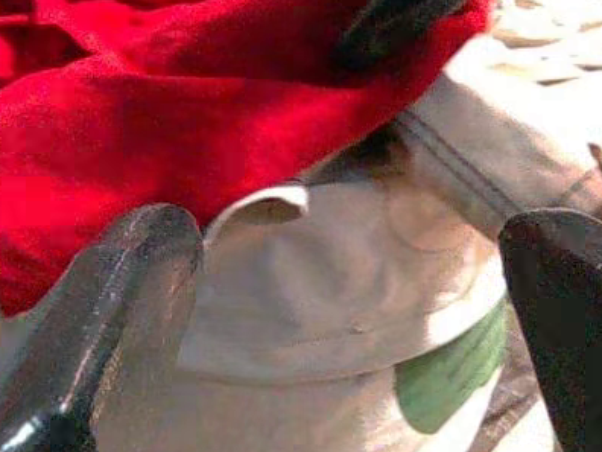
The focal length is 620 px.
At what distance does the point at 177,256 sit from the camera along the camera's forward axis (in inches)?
3.46

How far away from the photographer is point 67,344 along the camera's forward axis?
63mm

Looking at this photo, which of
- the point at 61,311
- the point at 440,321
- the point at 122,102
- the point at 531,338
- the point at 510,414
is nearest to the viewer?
the point at 61,311

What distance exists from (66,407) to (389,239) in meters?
0.272

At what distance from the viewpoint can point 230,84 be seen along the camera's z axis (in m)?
0.244

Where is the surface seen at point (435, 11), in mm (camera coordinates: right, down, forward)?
(52, -82, 232)

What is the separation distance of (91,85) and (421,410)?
0.306 meters

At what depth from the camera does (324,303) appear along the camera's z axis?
1.108 feet

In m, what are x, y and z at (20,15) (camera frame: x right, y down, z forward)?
(-0.151, -0.113, 0.323)

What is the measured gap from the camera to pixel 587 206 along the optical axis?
0.270 m

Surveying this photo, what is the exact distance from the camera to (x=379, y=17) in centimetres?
23.7

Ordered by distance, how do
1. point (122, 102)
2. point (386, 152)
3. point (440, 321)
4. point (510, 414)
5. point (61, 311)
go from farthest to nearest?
point (510, 414) > point (440, 321) > point (386, 152) > point (122, 102) > point (61, 311)

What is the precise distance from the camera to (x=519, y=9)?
0.426 metres

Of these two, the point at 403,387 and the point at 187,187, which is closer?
the point at 187,187

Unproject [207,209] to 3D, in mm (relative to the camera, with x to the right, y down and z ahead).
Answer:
(-37, -7, 245)

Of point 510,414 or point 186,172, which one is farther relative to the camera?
point 510,414

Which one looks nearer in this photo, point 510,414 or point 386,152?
point 386,152

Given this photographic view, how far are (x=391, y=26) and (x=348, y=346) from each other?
0.191 metres

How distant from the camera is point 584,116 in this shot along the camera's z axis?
1.100ft

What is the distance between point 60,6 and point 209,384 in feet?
0.739

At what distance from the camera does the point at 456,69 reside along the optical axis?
0.268 meters

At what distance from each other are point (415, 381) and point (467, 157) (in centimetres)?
19.2

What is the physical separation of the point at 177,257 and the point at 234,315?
0.256 m
